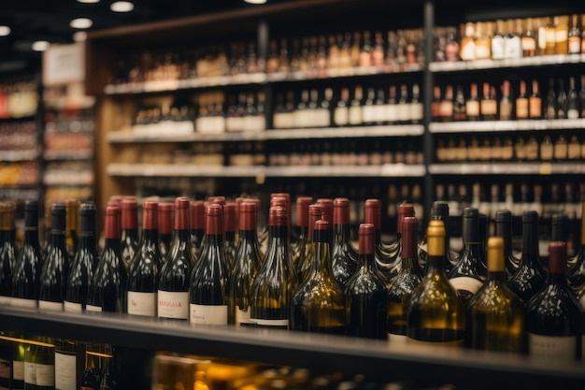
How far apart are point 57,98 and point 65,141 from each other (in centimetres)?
52

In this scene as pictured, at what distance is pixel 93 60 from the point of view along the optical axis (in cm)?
566

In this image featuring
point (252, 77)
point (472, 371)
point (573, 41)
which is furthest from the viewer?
point (252, 77)

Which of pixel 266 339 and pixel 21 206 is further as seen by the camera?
pixel 21 206

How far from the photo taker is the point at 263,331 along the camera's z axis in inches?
39.1

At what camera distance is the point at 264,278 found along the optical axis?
1.31 meters

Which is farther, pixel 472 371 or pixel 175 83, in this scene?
pixel 175 83

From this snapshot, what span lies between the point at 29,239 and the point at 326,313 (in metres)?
0.78

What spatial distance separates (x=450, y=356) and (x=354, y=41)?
4.33m

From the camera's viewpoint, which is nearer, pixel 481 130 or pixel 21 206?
pixel 481 130

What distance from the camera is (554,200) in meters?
4.34

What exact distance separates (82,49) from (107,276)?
517 cm

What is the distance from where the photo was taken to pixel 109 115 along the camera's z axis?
227 inches

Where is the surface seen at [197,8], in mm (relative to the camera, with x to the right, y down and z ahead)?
(-884, -1733, 6223)

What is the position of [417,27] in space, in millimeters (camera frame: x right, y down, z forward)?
(892, -1196, 4777)

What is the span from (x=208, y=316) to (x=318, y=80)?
3839mm

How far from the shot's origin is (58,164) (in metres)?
7.02

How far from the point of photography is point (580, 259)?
1.40 meters

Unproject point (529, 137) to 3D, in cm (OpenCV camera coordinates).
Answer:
(158, -39, 444)

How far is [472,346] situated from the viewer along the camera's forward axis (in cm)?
108

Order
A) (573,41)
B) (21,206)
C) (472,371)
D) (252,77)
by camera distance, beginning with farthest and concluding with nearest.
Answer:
(21,206) → (252,77) → (573,41) → (472,371)

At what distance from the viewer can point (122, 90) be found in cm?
561

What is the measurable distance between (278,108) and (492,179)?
1.65 metres
